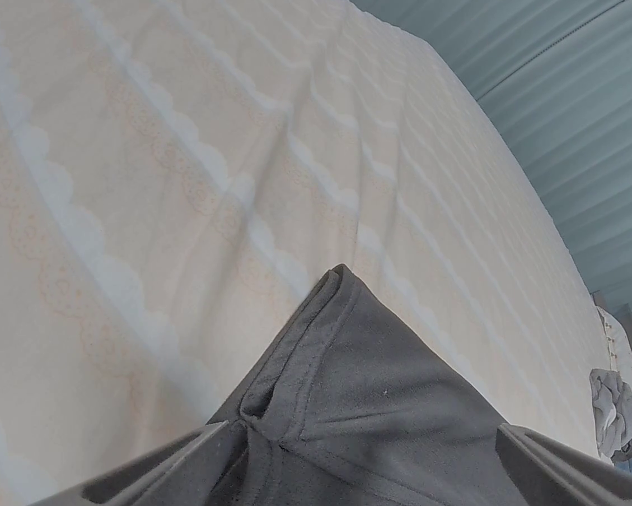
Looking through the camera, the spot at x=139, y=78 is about 156mm away.
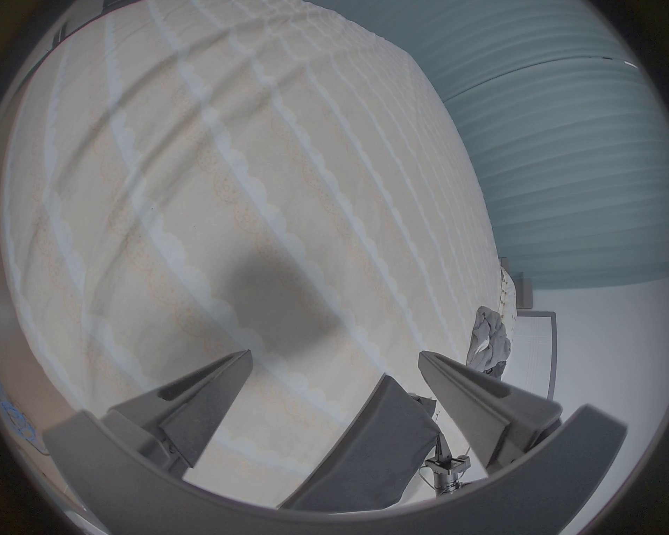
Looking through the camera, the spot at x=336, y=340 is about 168mm away.
